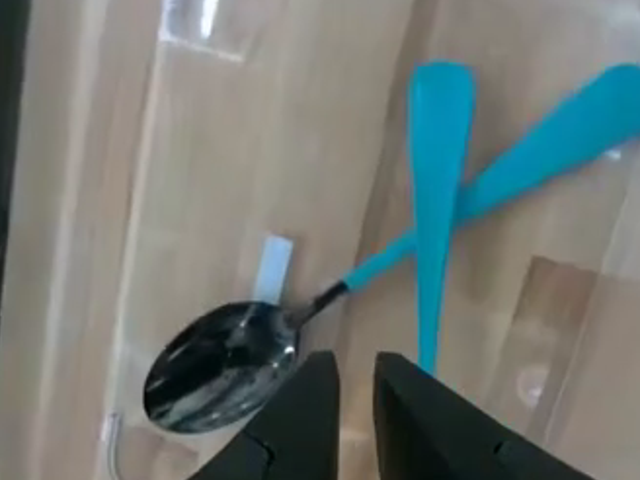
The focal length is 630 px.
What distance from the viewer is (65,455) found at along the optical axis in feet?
0.798

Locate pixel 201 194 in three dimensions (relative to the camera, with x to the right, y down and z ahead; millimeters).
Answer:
(-39, -15, 210)

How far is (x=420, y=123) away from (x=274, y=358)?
82 millimetres

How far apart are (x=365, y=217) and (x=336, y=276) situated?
0.068 ft

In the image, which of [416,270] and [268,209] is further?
[268,209]

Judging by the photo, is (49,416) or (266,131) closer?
(266,131)

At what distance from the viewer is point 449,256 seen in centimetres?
18.8

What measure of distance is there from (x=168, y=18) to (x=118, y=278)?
90 millimetres

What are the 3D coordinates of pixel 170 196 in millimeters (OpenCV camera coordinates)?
(-51, -15, 213)

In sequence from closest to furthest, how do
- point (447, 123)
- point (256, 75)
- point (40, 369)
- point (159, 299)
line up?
point (447, 123) → point (256, 75) → point (159, 299) → point (40, 369)

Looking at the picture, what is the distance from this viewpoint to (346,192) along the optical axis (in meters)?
0.195

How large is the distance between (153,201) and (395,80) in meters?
0.090

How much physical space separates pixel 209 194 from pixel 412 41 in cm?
7.9

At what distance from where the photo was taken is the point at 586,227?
176 millimetres

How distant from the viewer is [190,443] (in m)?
0.224

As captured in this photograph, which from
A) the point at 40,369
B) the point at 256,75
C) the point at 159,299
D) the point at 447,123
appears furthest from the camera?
the point at 40,369

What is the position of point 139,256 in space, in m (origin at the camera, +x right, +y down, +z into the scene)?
(-0.064, 0.006, 0.220)

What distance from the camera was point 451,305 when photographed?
0.189 m

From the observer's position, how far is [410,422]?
7.8 centimetres

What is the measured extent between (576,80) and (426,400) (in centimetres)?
12.1

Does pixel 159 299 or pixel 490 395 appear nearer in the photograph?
pixel 490 395

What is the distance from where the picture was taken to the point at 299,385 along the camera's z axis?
0.089 meters

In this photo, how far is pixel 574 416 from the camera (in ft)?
0.600
